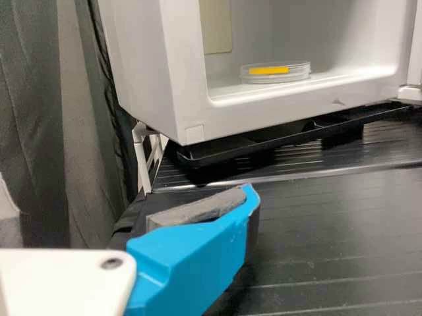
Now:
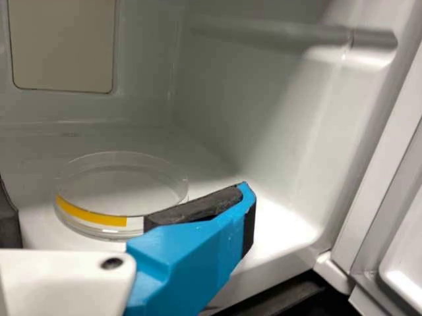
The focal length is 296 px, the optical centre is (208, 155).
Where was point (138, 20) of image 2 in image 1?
out of view
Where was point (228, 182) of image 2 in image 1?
[326, 71]
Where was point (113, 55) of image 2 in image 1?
[229, 23]
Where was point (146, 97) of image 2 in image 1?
[251, 48]
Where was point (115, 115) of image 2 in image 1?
[234, 65]
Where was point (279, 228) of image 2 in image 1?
[368, 72]
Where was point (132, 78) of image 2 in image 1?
[241, 36]
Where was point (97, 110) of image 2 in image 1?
[223, 63]
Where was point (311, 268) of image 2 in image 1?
[396, 99]
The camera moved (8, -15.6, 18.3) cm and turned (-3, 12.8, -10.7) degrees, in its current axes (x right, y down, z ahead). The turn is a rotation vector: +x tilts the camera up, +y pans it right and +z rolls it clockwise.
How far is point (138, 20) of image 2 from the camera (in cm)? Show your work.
Match in image 1: out of view, so can't triangulate
Depth by eye ≈ 36.1 cm
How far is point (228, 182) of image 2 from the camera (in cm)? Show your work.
Match in image 1: (326, 71)
Lens distortion: small
With the camera's turn undone = (326, 71) rotated by (3, -12.8, 10.7) degrees = (270, 76)
Parallax in y = 76 - 182 = -106 px
Pixels from centre = 76 - 155 = -79 px
Depth = (focal length * move down - pixels from centre * move ahead) / parallax = (296 * (-15.6) - (-79) * 18.3) / (-106) = (-4617.6 - (-1445.7)) / (-106) = -3171.9 / (-106) = 29.9 cm
